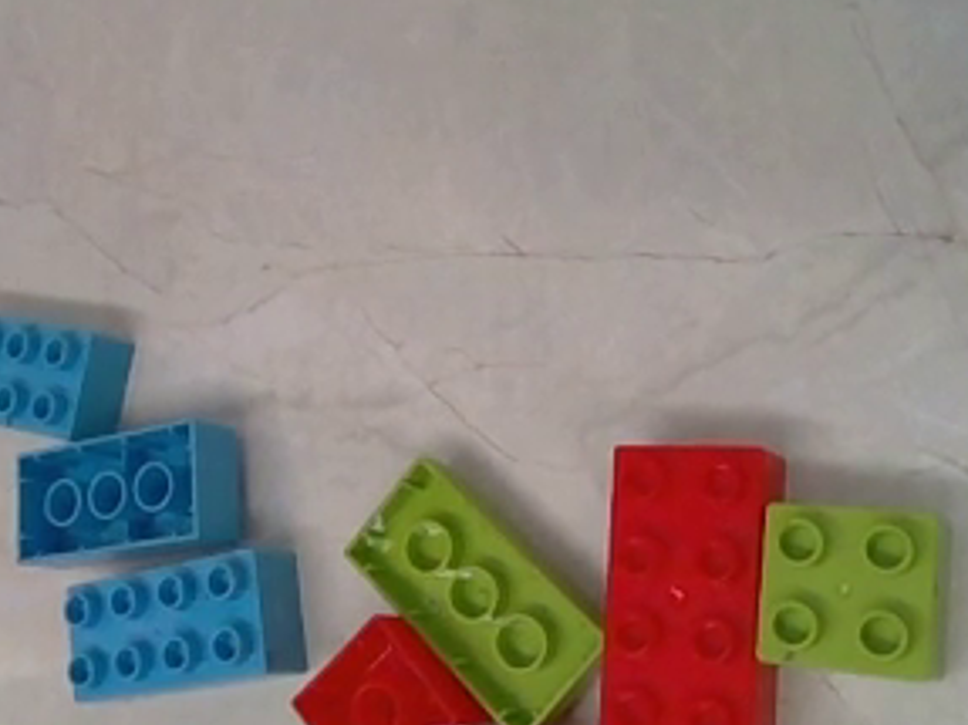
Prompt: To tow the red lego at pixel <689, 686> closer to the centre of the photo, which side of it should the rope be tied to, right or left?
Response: left

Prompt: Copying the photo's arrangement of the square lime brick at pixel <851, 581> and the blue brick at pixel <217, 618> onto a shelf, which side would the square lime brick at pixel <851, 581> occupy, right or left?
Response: right

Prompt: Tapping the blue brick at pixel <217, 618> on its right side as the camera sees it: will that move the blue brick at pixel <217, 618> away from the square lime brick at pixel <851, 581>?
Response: yes

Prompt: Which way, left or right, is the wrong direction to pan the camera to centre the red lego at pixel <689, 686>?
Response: left

